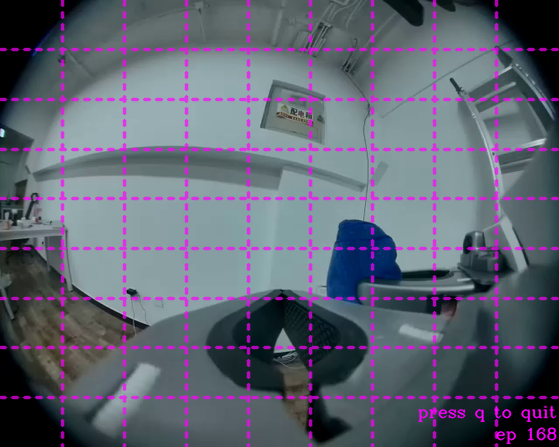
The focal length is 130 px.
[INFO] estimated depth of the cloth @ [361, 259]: 4.6 inches
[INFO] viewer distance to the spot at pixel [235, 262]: 33.3 inches
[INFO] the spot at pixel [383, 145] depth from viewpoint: 30.3 inches
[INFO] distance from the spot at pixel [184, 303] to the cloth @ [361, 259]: 45.9 inches
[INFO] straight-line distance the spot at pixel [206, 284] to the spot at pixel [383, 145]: 65.5 inches
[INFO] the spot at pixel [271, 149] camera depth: 28.1 inches
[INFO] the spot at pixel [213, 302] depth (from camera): 31.9 inches
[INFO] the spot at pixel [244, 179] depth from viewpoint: 33.3 inches
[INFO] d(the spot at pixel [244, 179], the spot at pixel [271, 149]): 10.6 inches
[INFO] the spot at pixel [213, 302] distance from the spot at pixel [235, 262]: 14.2 inches
